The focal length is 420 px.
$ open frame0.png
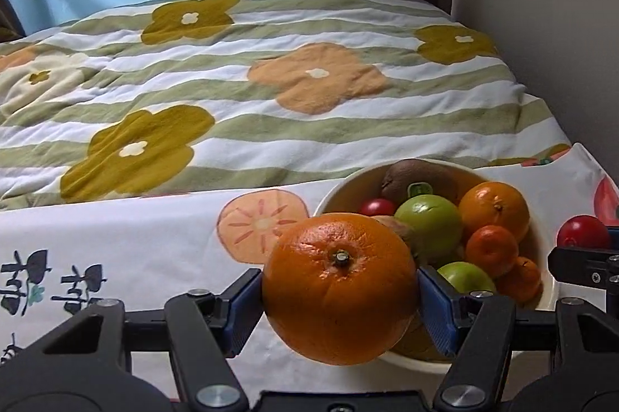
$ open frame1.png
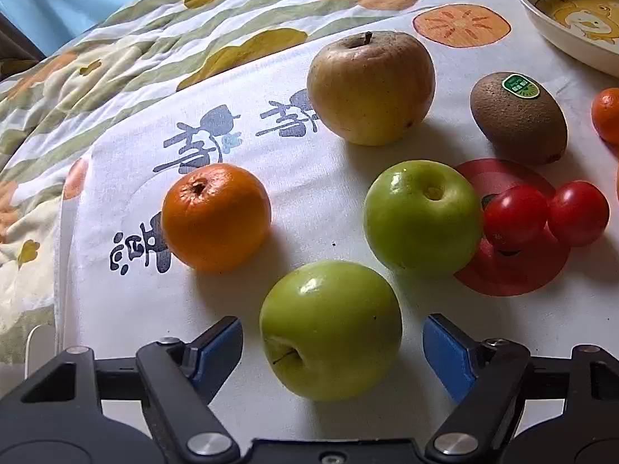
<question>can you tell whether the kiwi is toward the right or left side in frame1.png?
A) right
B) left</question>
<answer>A) right</answer>
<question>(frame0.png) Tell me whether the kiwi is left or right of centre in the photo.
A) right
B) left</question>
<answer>A) right</answer>
